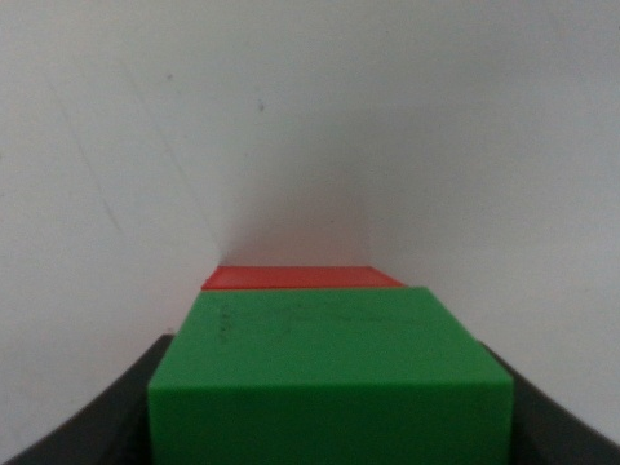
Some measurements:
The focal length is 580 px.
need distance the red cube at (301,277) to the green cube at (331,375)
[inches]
roughly 3.5 in
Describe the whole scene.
A green block fills the lower middle of the view, with the edge of a red block showing just behind or beneath it. They are in front of a plain, pale grey surface with a few faint scratches and dark specks. Dark shapes are visible on either side of the green block.
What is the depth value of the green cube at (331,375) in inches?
roughly 3.4 in
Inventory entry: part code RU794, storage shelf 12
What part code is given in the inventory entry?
RU794
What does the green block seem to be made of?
Possibly plastic or painted wood
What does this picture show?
It shows a close view of a green block partly covering a red one against a pale grey surface.
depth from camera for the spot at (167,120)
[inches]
roughly 6.9 in
